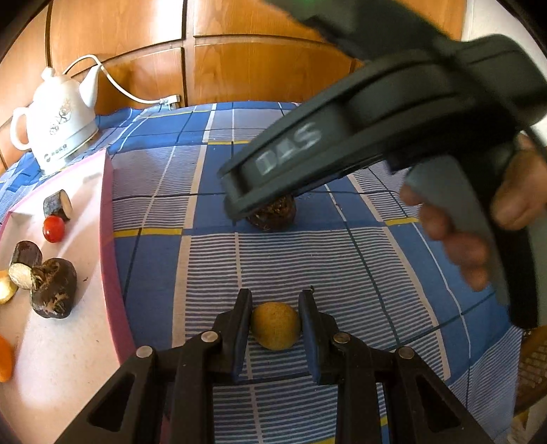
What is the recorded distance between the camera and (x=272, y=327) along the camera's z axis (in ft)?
0.308

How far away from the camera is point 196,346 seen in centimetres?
6.5

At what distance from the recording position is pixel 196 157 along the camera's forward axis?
0.790 feet

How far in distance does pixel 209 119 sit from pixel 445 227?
1.208 ft

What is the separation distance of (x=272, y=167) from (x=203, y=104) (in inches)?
18.88

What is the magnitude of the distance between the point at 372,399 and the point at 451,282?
6.67 inches

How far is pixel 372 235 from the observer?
17.7 cm

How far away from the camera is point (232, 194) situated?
0.076 meters

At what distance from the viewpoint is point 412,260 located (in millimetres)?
159

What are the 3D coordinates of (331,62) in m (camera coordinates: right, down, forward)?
(0.135, -0.386, 0.402)

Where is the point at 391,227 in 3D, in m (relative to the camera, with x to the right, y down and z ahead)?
(0.113, 0.004, 0.187)

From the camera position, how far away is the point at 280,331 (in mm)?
93

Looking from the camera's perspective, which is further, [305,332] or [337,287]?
[337,287]

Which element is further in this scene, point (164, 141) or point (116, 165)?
point (164, 141)

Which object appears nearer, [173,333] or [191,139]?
[173,333]

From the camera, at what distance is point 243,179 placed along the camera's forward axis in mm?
73

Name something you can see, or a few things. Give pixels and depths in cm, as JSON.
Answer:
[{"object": "small yellow-brown round fruit", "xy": [276, 325], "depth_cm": 9.4}]

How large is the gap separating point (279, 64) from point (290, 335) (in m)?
0.512
